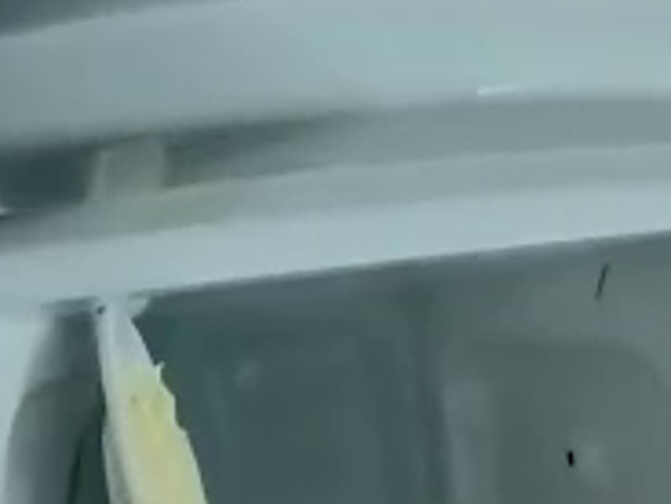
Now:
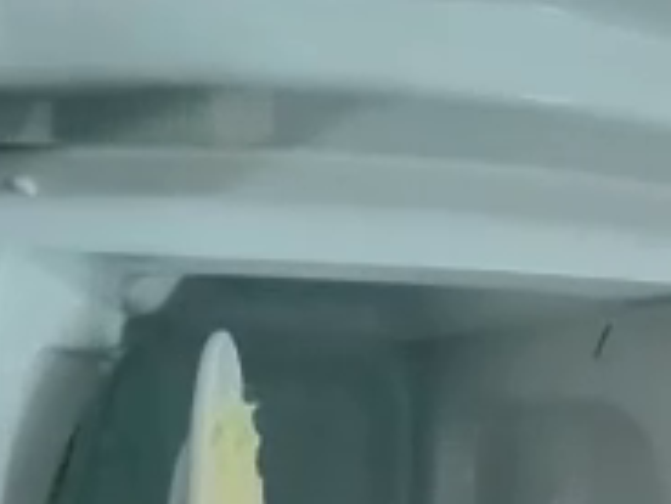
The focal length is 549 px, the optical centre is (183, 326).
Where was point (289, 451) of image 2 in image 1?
[296, 408]
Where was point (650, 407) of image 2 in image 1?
[661, 342]
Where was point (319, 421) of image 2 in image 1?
[323, 381]
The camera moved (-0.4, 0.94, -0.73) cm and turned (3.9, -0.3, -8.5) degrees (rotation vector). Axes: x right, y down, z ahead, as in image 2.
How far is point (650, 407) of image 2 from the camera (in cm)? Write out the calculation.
In image 1: (661, 342)
Lens distortion: too large to triangulate
Estimated depth ≈ 13.2 cm
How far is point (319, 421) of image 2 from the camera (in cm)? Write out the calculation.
In image 1: (323, 381)
Lens distortion: small
Without the rotation = (323, 381) rotated by (-3.9, 0.3, 8.5) degrees = (315, 440)
Shift in y = 440 - 421 = 19 px
Pixels from centre = 440 - 326 = 114 px
Depth = (focal length · move down - pixels from centre · move ahead) / shift = (549 · 0.94 - 114 · (-0.73)) / 19 = (516.06 - (-83.22)) / 19 = 599.28 / 19 = 31.5 cm
